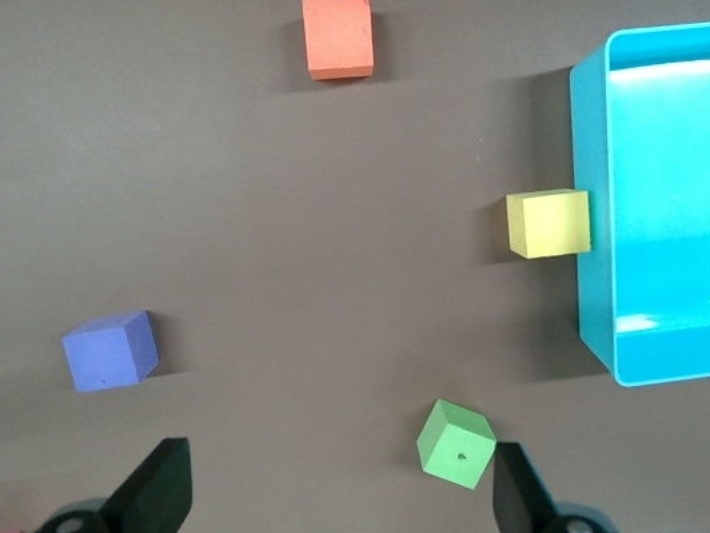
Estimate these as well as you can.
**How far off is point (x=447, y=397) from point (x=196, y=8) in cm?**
Roughly 48.8 centimeters.

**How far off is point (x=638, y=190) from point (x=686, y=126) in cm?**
Roughly 8.2 centimeters.

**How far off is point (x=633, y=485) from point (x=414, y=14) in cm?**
Roughly 60.1 centimeters.

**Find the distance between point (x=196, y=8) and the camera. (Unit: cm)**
Roughly 51.2 centimeters.

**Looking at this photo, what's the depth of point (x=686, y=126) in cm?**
Roughly 52.7 centimeters.

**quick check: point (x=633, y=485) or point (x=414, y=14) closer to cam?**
Point (x=414, y=14).

